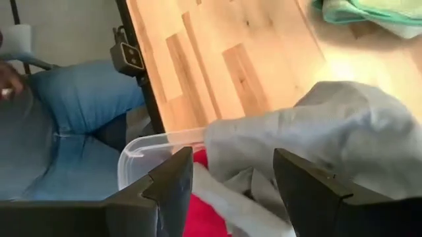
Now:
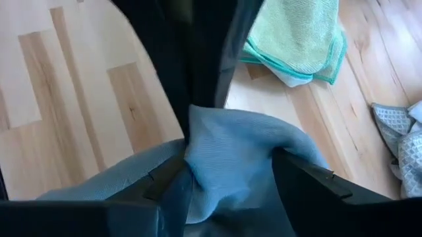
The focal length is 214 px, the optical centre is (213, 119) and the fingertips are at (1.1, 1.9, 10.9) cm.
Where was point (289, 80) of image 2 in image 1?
[404, 31]
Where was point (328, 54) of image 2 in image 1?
out of view
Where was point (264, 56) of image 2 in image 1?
[369, 11]
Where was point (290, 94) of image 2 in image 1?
[407, 47]
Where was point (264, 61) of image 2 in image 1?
[369, 16]
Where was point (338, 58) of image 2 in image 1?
out of view
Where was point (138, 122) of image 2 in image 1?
[247, 91]
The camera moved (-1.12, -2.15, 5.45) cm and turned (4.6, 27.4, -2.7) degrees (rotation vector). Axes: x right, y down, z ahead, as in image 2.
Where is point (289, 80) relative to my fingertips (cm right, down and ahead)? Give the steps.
Match in image 1: (404, 31)
Lens distortion: small, but the point shifts too little to triangulate reliably
Depth: about 27.0 cm
Right of the camera = (x - centre x) * depth / focal length = (289 - 213) * 27.0 / 214 = 9.6 cm
Down from the camera = (y - centre y) * depth / focal length = (80 - 119) * 27.0 / 214 = -4.9 cm
Offset = (right, down, depth) - fingertips = (9.6, -4.9, 27.0) - (1.1, 1.9, 10.9) = (8.5, -6.8, 16.1) cm
Between the fingers? no
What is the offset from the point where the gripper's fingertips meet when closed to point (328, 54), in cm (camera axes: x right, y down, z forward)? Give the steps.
Match in image 1: out of view, so can't triangulate
Depth: about 27.1 cm
Right of the camera = (x - centre x) * depth / focal length = (328 - 213) * 27.1 / 214 = 14.6 cm
Down from the camera = (y - centre y) * depth / focal length = (54 - 119) * 27.1 / 214 = -8.2 cm
Offset = (right, down, depth) - fingertips = (14.6, -8.2, 27.1) - (1.1, 1.9, 10.9) = (13.5, -10.1, 16.2) cm
Between the fingers? no
